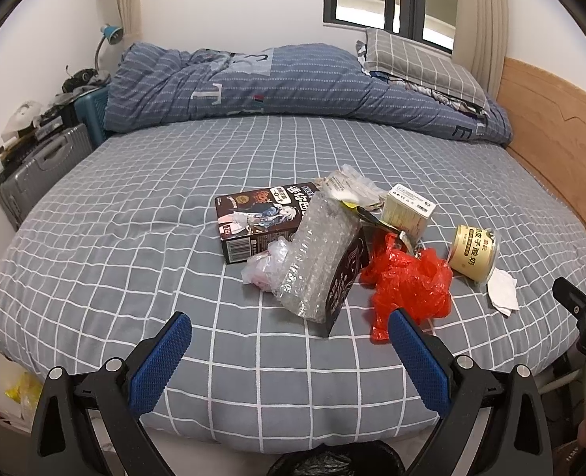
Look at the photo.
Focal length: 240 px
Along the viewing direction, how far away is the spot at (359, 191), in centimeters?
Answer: 39.3 centimetres
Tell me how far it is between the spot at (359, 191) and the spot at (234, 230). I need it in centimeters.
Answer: 22.4 centimetres
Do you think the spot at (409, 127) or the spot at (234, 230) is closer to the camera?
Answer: the spot at (234, 230)
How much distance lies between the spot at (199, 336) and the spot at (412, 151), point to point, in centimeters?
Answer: 75.1 centimetres
